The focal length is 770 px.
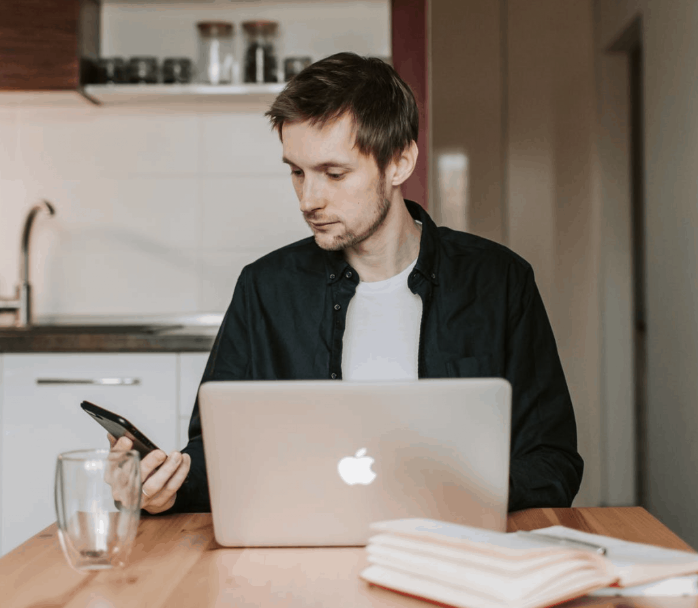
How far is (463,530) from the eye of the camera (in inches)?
29.2

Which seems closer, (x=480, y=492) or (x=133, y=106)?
(x=480, y=492)

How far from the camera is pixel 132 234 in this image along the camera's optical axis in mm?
2877

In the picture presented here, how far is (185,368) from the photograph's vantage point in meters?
2.27

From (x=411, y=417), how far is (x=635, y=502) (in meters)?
2.94

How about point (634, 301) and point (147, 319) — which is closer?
point (147, 319)

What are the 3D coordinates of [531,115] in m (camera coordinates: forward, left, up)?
(3.57, -0.85, 0.88)

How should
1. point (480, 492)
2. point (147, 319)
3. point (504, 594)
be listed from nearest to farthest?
point (504, 594), point (480, 492), point (147, 319)

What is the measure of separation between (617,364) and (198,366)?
2024 millimetres

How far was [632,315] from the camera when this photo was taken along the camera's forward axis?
3.44 metres

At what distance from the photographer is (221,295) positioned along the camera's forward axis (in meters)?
2.88

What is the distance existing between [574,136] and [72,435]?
2.53 metres

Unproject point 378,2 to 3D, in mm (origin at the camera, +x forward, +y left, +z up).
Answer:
(2830, -109, 1112)

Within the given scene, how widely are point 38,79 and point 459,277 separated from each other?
180 centimetres

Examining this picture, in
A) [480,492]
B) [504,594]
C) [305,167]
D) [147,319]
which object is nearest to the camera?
[504,594]

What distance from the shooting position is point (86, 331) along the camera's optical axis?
104 inches

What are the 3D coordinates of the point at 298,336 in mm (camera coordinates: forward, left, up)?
(1573, 103, -67)

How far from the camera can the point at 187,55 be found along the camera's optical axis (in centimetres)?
289

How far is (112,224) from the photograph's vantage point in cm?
288

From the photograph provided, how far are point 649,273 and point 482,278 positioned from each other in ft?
4.02

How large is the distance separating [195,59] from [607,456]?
7.98 feet

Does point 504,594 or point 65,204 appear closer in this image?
point 504,594

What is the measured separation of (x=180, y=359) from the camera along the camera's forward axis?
7.44 feet
